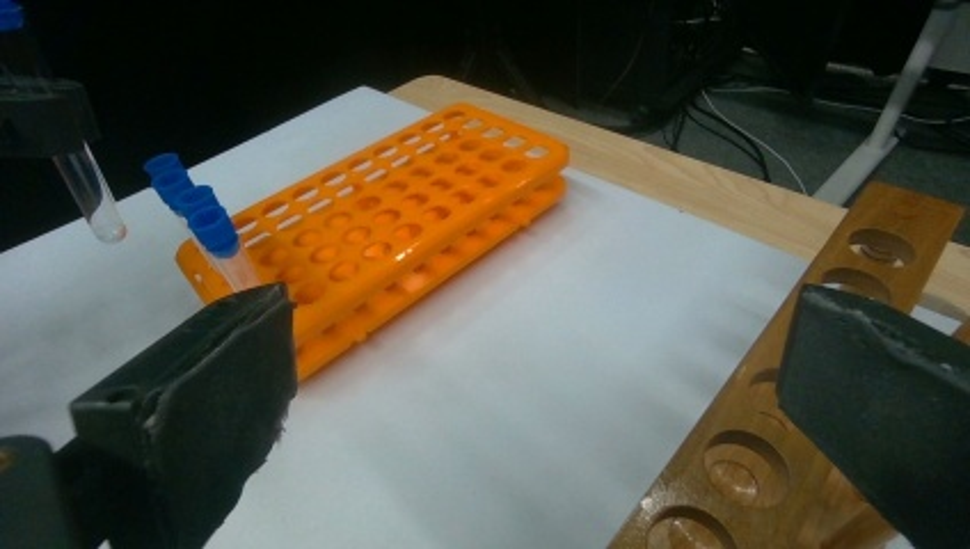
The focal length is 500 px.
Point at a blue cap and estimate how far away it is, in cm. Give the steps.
Location: (211, 223)
Edges: (196, 210), (237, 250)
Apparent size = sqrt((237 - 196)**2 + (250 - 210)**2) = 57 px
Physical size ~ 2.3 cm
Distance = focal length * physical size / apparent size = 500 * 2.3 / 57 = 20.2 cm
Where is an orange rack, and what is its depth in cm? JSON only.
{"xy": [383, 223], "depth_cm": 31.0}
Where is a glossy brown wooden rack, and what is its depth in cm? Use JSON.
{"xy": [749, 490], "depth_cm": 13.9}
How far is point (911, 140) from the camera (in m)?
1.42
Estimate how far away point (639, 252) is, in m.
0.33
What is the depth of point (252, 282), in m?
0.24
